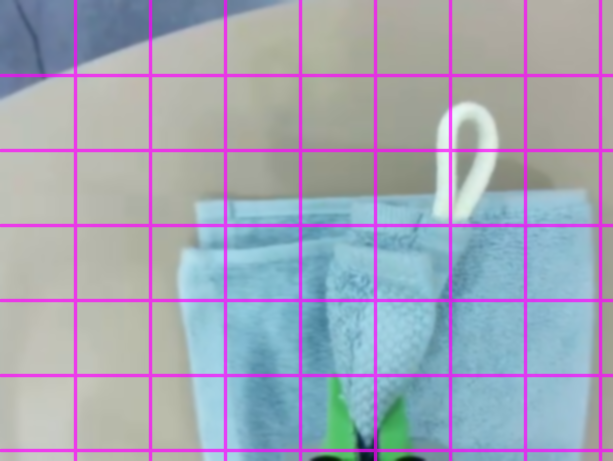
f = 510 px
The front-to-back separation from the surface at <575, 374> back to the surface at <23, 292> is 0.063 meters.
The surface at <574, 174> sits 0.205 meters from the camera.
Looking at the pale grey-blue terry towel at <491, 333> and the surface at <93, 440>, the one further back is the surface at <93, 440>.
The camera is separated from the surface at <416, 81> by 0.214 meters.
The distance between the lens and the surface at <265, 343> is 0.235 meters.
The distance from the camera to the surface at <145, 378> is 0.260 meters.
